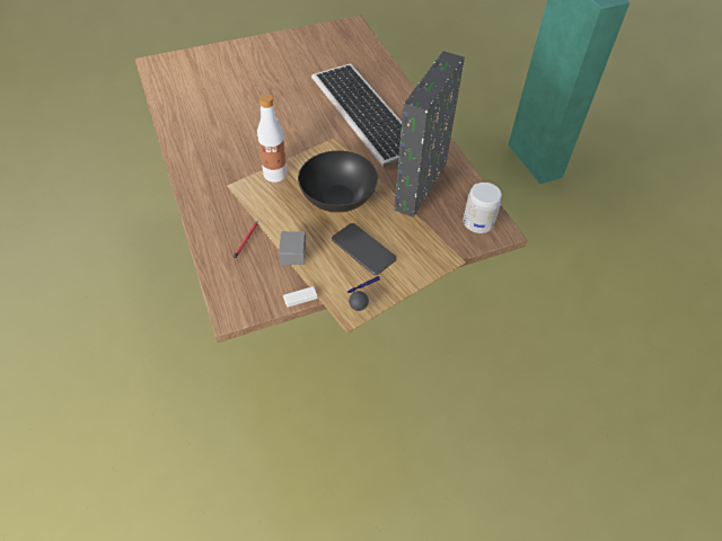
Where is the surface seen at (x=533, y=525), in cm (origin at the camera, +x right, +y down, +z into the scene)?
(53.5, 79.4, 188.2)

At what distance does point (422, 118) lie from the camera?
1232 millimetres

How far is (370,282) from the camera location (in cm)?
132.8

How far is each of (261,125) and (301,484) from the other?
115.9 centimetres

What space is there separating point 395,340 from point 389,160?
904 mm

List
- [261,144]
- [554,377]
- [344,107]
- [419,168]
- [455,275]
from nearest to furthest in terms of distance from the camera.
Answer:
[419,168] → [261,144] → [344,107] → [554,377] → [455,275]

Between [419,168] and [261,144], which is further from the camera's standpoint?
[261,144]

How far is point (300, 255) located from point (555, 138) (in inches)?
66.11

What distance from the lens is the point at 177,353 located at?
2.232m

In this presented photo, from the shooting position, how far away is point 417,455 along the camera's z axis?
2.011m

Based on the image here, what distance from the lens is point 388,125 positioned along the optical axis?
1650 mm

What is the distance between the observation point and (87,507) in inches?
74.40

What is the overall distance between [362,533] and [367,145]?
1.167 meters

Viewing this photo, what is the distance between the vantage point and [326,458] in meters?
2.001

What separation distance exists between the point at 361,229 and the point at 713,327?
1679 millimetres

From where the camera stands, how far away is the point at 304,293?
1.300 m

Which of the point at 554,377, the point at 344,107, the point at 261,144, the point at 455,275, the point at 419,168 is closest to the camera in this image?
the point at 419,168

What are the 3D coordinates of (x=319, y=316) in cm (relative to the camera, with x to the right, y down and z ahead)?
(-16.0, 17.7, 234.5)

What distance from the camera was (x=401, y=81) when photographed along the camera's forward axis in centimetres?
180.2

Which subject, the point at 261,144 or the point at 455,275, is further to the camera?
the point at 455,275

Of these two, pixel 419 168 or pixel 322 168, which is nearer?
pixel 419 168

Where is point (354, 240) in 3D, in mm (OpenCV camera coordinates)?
(-14, -69, 1402)

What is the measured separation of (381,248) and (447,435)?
36.96 inches
